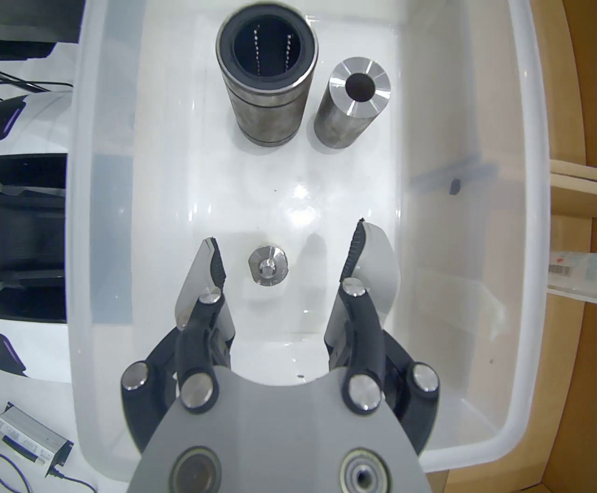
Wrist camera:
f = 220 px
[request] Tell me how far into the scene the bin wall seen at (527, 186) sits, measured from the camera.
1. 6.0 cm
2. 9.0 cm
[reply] 2
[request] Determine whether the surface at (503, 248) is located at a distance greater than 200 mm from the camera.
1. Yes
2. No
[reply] 2
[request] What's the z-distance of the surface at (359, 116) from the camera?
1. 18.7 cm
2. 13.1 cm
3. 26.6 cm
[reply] 2
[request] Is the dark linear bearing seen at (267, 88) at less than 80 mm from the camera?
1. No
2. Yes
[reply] 1
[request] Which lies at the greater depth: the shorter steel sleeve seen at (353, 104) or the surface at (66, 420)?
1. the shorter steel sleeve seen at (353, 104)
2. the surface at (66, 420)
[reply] 2
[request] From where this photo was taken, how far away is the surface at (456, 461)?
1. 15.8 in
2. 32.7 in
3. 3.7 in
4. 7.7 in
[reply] 3
